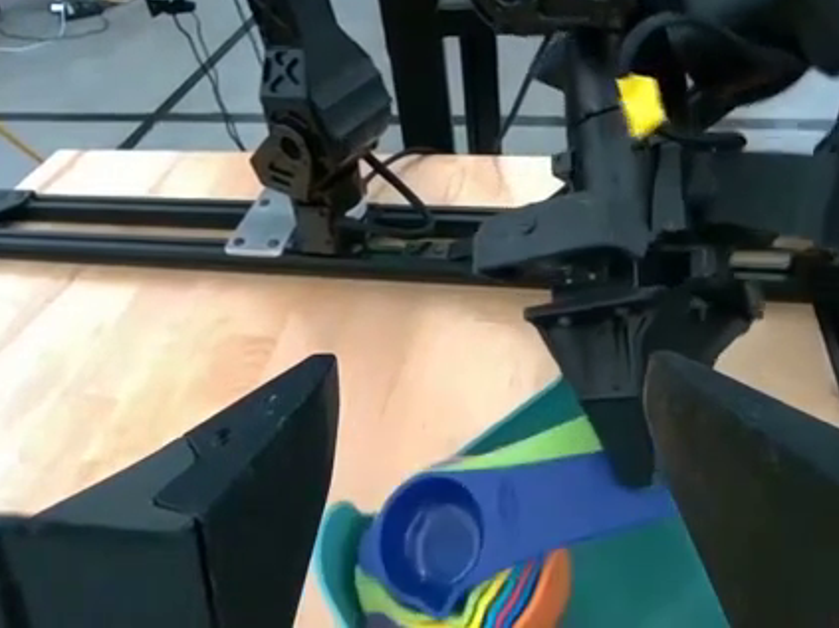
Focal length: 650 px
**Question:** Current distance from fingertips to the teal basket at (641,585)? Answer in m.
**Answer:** 0.248

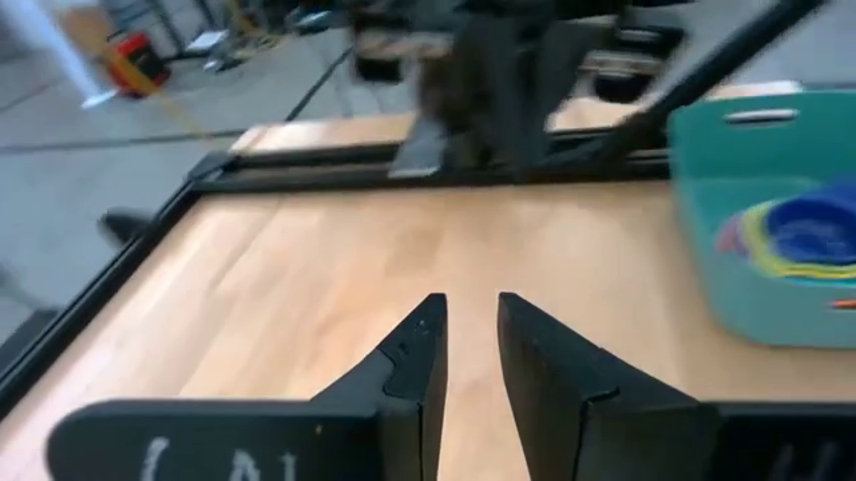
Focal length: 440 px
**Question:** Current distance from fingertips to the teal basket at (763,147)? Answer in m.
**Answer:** 0.379

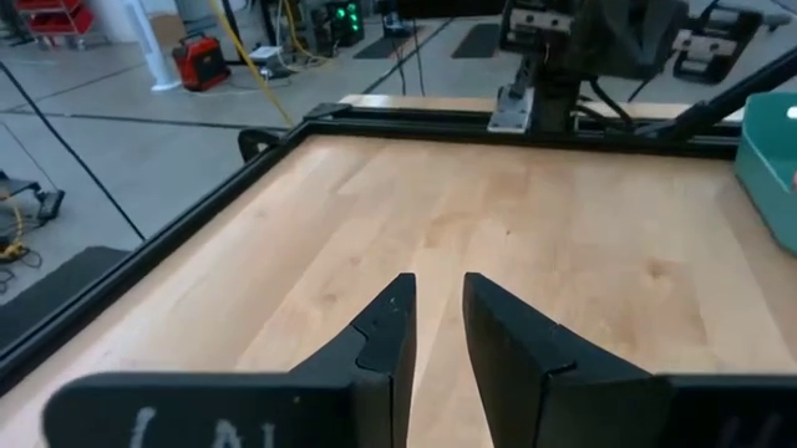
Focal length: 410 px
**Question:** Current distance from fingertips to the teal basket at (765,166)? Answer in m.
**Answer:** 0.417

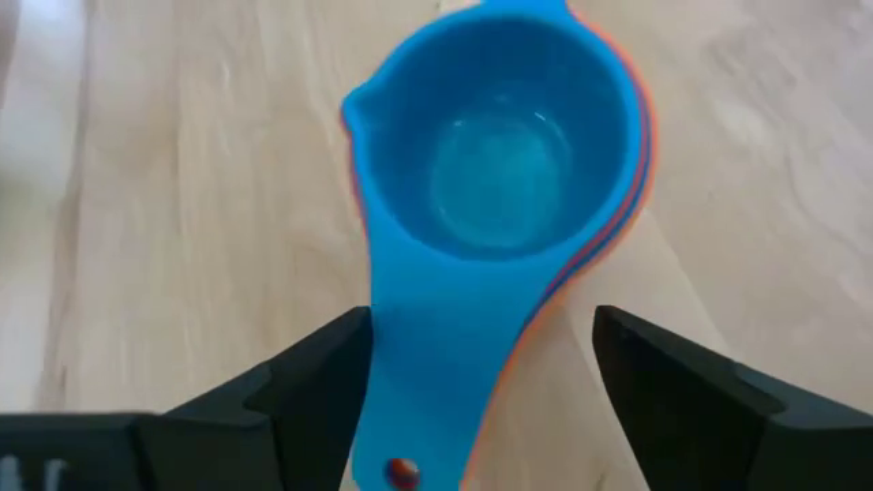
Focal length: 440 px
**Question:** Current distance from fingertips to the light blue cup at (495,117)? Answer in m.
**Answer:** 0.060

